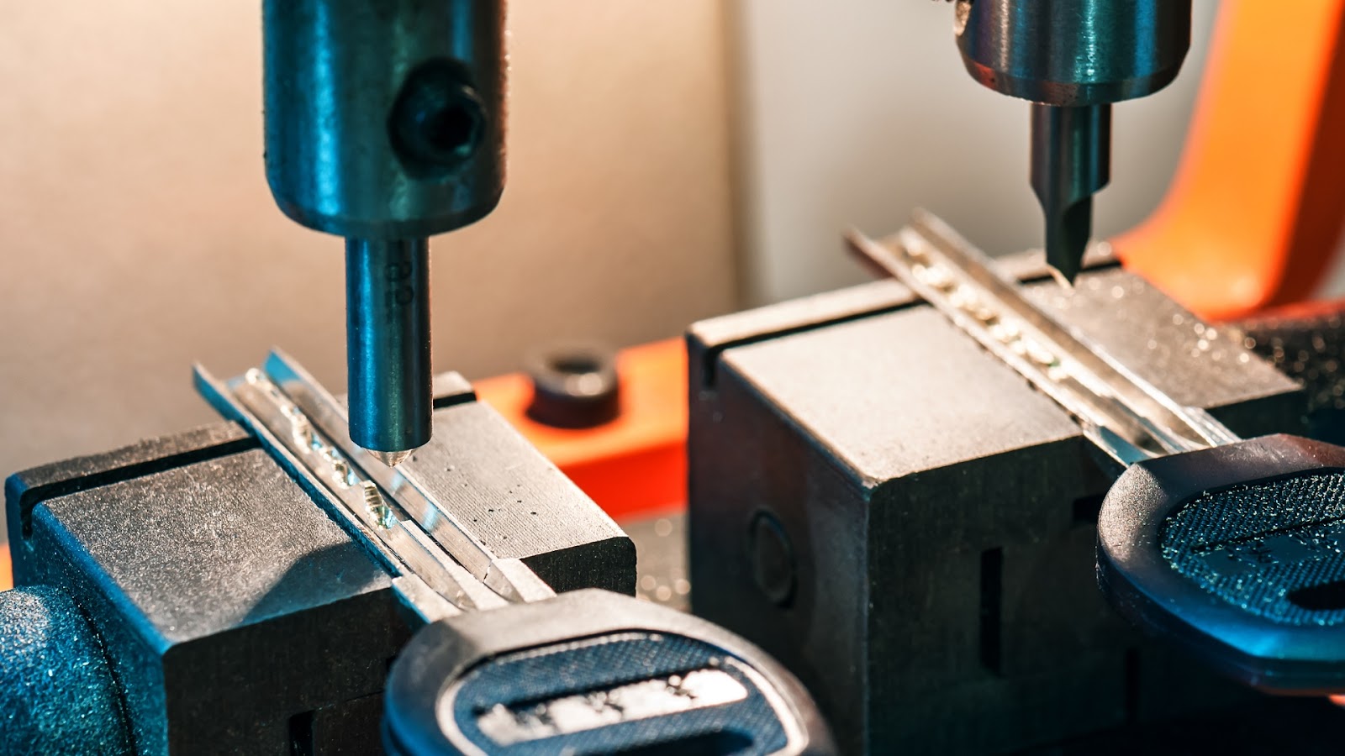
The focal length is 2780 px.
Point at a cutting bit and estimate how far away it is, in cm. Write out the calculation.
Location: (389, 346)
Edge pixels: (383, 241), (392, 464)
Size in pixels = √((392 − 383)² + (464 − 241)²) = 223 px
True size ≈ 1.5 cm
Depth = focal length × true size ÷ size in pixels = 2780 × 1.5 ÷ 223 = 18.7 cm
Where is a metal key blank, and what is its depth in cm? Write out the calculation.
Location: (519, 622)
Edge pixels: (197, 380), (831, 751)
Size in pixels = √((831 − 197)² + (751 − 380)²) = 735 px
True size ≈ 4.7 cm
Depth = focal length × true size ÷ size in pixels = 2780 × 4.7 ÷ 735 = 17.8 cm
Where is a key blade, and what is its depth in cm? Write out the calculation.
Location: (1036, 343)
Edge pixels: (851, 233), (1197, 448)
Size in pixels = √((1197 − 851)² + (448 − 233)²) = 407 px
True size ≈ 3.4 cm
Depth = focal length × true size ÷ size in pixels = 2780 × 3.4 ÷ 407 = 23.2 cm
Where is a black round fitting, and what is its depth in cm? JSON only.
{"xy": [436, 120], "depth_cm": 17.1}
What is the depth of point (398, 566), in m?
0.192
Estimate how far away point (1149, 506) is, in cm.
19.4
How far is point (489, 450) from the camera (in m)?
0.216
